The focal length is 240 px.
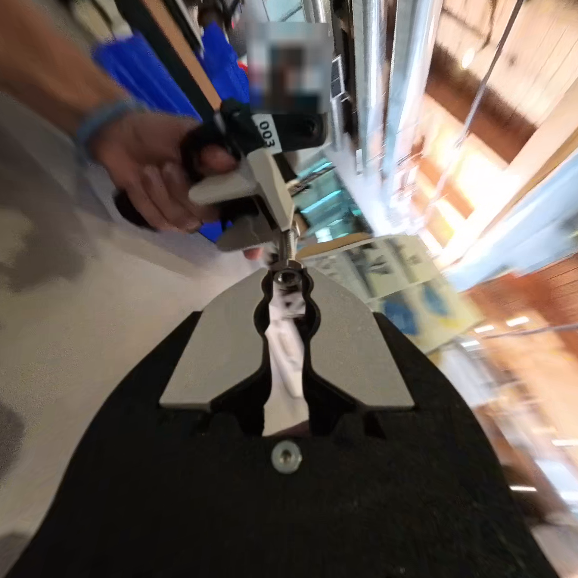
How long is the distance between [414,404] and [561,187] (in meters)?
2.64

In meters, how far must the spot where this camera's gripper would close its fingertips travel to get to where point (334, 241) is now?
0.45

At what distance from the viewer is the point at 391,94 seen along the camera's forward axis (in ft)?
10.63

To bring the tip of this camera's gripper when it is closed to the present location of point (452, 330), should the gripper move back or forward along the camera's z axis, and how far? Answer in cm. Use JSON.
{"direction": "forward", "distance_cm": 39.3}

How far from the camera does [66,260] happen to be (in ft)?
0.60

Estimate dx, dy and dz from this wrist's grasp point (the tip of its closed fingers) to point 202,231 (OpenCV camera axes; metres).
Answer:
(-0.159, -0.096, 0.304)

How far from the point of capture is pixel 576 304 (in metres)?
3.05

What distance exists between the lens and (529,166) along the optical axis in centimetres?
214.7

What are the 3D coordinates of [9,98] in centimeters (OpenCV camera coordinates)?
(-24.3, -16.5, 21.1)

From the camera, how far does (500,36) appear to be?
2.36 meters

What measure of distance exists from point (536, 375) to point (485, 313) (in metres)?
1.16

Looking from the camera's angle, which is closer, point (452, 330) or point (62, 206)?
point (62, 206)

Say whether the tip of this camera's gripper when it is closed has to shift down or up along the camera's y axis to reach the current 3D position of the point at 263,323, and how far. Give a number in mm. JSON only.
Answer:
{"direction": "down", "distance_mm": 25}

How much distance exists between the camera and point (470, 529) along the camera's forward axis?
41 millimetres

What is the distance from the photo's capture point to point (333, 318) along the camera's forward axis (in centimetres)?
9.1

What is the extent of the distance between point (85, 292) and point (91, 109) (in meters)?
0.14

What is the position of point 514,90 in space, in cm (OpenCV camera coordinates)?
(232.5, -204.3, 249.9)

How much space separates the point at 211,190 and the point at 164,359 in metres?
0.12

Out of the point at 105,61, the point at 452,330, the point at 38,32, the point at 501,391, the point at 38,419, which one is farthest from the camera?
the point at 501,391

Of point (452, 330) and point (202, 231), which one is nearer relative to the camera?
point (202, 231)

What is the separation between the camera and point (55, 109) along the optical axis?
0.19 metres

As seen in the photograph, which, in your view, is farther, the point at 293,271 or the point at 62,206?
the point at 62,206

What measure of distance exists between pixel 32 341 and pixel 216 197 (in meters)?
0.14

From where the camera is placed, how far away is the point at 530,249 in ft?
7.06

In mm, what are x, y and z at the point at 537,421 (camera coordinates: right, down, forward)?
(4156, 2205, 4050)

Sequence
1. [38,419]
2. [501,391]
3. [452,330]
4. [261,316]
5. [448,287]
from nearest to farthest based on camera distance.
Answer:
[261,316] → [38,419] → [452,330] → [448,287] → [501,391]

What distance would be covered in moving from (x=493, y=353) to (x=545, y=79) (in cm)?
422.1
